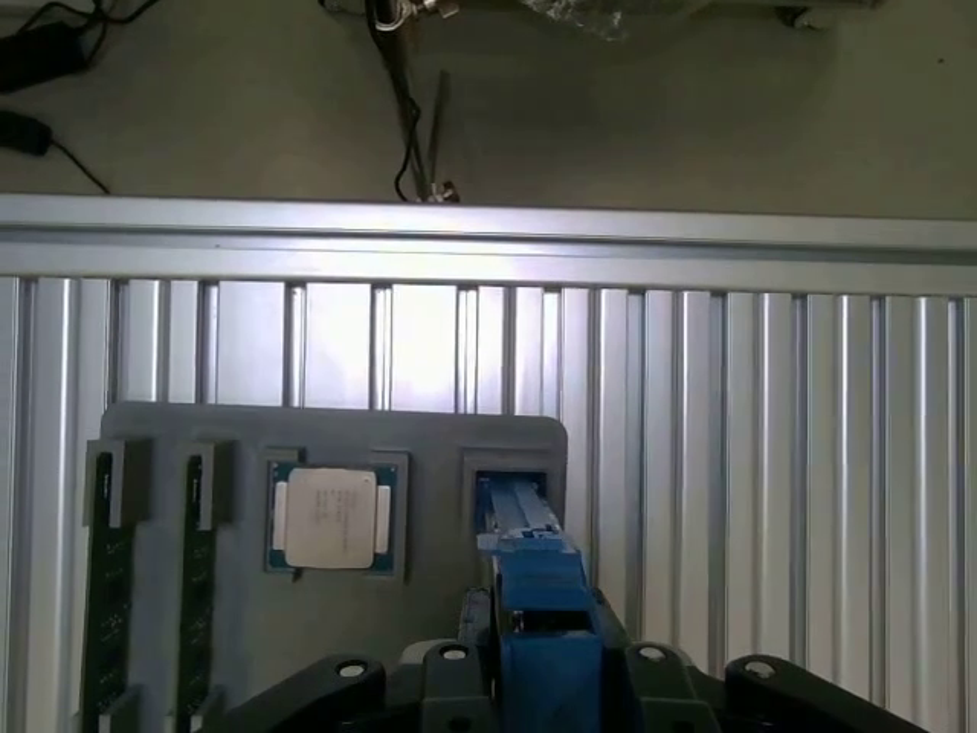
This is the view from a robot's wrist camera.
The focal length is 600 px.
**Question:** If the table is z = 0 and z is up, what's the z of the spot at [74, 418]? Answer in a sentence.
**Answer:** Relative to the table, the height of the spot at [74, 418] is 0.0 cm.

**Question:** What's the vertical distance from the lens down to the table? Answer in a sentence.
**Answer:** The camera is 27.7 cm above the table.

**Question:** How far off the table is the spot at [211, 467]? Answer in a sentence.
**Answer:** Measured up from the table, the spot at [211, 467] is at 2.7 cm.

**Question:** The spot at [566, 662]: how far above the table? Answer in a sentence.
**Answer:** Measured up from the table, the spot at [566, 662] is at 17.6 cm.

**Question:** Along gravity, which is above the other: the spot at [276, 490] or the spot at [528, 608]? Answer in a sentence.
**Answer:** The one that's higher is the spot at [528, 608].

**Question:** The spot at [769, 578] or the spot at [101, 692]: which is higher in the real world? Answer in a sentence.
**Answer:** The one that's higher is the spot at [101, 692].

